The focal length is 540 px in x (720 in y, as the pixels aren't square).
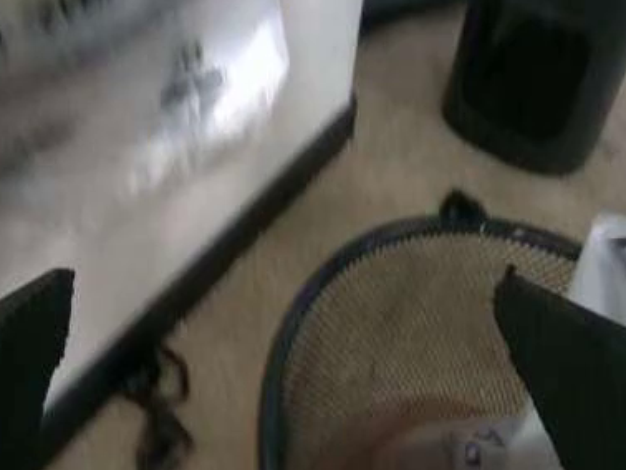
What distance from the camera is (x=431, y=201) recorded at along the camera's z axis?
2.604 feet

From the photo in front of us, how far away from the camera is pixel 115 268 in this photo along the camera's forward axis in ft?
1.49

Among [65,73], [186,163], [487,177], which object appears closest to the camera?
[65,73]

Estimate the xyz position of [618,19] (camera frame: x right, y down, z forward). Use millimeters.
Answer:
(385, -205, 764)

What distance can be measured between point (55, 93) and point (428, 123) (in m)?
0.69

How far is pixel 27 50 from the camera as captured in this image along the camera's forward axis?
288 millimetres

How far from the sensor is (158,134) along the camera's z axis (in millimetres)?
385

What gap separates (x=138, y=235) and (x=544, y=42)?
0.60 m

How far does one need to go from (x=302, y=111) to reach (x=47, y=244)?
391mm

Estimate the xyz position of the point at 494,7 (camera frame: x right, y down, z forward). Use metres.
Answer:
(0.250, -0.237, 0.816)

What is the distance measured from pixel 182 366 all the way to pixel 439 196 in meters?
0.42

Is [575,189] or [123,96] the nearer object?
[123,96]

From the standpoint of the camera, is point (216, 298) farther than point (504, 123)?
No

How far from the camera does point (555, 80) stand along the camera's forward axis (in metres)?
0.80

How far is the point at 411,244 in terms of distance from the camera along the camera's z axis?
1.042 ft

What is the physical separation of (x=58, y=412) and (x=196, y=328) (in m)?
0.18

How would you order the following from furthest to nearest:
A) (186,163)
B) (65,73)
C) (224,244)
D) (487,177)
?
(487,177) → (224,244) → (186,163) → (65,73)

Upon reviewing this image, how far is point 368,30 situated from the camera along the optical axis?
108.7 cm

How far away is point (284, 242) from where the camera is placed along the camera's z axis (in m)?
0.70

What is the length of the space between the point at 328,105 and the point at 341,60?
46 mm

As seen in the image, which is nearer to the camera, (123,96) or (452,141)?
(123,96)

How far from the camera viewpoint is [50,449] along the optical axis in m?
0.45

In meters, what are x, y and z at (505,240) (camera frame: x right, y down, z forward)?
(0.108, 0.003, 0.326)
